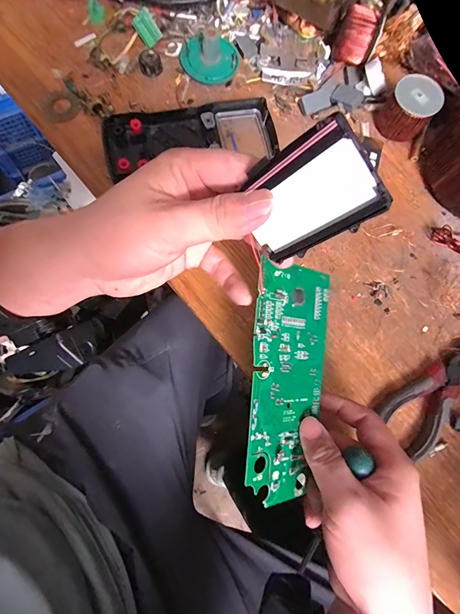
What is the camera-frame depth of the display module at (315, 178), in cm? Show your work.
Edges: (253, 234), (373, 166)
Actual size parallel to the image plane ≈ 6.8 cm
Apparent size = √((373 − 253)² + (234 − 166)²) = 138 px
Focal length ≈ 320 px
Depth = focal length × actual size / apparent size = 320 × 6.8 / 138 = 15.8 cm
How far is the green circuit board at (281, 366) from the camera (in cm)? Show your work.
Edges: (294, 265), (277, 504)
Actual size parallel to the image plane ≈ 17.0 cm
Apparent size = √((294 − 277)² + (504 − 265)²) = 240 px
Depth = focal length × actual size / apparent size = 320 × 17.0 / 240 = 22.7 cm
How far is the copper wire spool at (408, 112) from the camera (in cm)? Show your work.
Edges: (433, 79), (383, 137)
Actual size parallel to the image plane ≈ 8.4 cm
Apparent size = √((433 − 383)² + (137 − 79)²) = 77 px
Depth = focal length × actual size / apparent size = 320 × 8.4 / 77 = 34.9 cm
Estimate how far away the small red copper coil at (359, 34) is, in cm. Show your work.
Edges: (369, 6), (344, 63)
Actual size parallel to the image plane ≈ 7.3 cm
Apparent size = √((369 − 344)² + (63 − 6)²) = 62 px
Depth = focal length × actual size / apparent size = 320 × 7.3 / 62 = 37.7 cm
